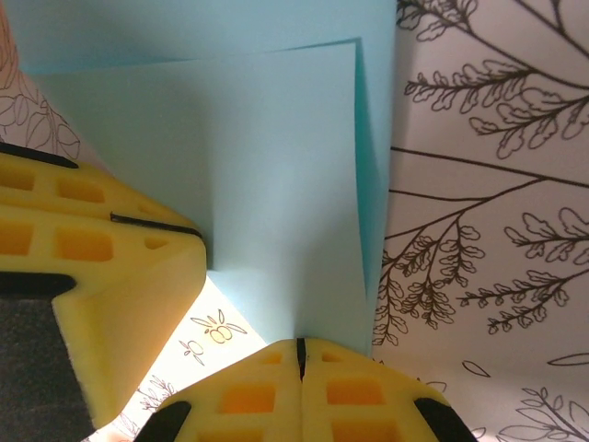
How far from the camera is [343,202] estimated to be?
70 mm

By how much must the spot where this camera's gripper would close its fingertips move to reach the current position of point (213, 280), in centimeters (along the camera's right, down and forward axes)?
(-2.4, -2.0, 0.3)

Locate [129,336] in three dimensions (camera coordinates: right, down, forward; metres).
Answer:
(-0.032, 0.022, 0.067)

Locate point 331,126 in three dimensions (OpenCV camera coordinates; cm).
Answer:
(0.6, -1.7, 6.6)

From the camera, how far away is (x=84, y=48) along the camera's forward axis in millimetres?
84

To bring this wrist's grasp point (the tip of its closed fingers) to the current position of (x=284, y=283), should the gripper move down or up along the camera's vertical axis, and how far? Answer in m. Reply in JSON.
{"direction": "up", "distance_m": 0.021}

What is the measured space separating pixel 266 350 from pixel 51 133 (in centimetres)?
8.7

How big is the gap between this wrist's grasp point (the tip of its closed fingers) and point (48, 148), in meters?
0.095

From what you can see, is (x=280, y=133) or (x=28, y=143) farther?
(x=28, y=143)

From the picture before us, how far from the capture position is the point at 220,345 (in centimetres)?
10.9

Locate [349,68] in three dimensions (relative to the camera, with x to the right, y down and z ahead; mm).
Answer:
(9, -26, 61)

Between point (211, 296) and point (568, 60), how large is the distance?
92 millimetres

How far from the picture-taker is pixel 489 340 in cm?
7.1

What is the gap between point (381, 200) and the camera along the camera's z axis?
0.068 meters

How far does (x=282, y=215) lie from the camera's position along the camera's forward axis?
3.05 inches

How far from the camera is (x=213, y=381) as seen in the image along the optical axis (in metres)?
0.069

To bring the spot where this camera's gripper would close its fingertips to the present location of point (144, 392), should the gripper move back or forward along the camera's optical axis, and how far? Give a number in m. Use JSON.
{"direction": "forward", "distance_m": 0.049}

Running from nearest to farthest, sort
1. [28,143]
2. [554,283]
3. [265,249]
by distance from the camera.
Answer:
1. [554,283]
2. [265,249]
3. [28,143]

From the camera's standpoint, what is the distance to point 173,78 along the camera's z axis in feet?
0.248

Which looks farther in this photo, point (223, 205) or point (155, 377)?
point (155, 377)

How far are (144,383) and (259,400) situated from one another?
0.090 m

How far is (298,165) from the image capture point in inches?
2.80

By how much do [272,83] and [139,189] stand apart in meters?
0.048

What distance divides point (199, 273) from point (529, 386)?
7.6 centimetres

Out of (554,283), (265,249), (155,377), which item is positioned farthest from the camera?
(155,377)

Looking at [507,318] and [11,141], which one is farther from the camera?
[11,141]

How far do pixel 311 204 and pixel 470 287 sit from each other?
3.5cm
